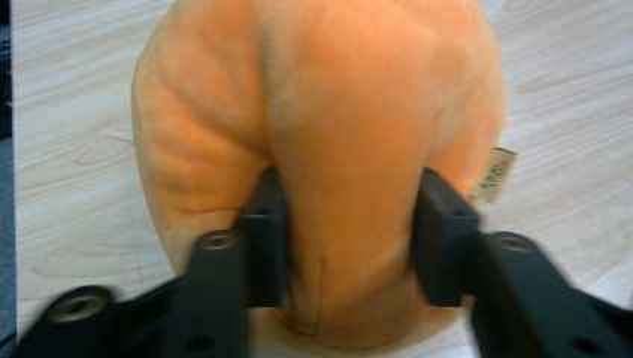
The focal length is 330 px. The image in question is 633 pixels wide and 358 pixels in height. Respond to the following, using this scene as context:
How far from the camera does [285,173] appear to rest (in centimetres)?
8.7

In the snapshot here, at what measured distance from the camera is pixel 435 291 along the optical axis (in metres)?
0.078

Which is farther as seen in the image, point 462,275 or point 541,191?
point 541,191

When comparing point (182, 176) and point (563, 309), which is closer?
point (563, 309)

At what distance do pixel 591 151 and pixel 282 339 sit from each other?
17.1 centimetres

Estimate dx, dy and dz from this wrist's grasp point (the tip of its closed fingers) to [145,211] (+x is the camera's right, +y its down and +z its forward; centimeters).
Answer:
(-9.6, 0.9, 4.9)

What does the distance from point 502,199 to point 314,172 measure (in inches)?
4.47

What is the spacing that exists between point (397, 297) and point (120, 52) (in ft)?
0.729

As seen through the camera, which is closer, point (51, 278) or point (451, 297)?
point (451, 297)

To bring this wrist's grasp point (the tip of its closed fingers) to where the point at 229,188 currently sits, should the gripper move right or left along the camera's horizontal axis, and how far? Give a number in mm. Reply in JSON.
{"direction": "left", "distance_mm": 36}

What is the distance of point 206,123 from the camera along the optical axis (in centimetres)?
9.3

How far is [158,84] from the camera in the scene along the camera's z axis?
0.309 ft

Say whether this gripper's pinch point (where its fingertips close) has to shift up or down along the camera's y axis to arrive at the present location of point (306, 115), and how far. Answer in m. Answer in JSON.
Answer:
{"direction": "up", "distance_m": 0.023}

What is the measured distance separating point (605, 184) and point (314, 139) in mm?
156

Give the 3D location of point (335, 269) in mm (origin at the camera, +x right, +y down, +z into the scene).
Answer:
(5, 24, 87)

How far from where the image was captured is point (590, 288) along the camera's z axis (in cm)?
13.6

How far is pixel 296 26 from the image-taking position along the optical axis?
79 millimetres

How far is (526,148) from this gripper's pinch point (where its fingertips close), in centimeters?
11.0

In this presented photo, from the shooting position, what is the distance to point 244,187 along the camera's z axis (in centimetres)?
9.9

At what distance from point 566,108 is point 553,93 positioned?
0.42 inches

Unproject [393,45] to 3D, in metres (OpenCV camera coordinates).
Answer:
(0.019, -0.033, 0.078)

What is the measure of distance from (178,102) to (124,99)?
5.01 inches

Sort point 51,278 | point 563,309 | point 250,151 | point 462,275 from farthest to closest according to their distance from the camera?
point 51,278, point 250,151, point 462,275, point 563,309

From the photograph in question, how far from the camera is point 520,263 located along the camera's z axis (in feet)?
0.206

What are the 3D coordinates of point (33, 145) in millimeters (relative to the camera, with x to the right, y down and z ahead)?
(-162, -19, 184)

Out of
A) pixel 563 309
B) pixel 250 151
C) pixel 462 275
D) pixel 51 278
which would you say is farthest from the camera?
pixel 51 278

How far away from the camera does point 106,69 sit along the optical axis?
0.666 feet
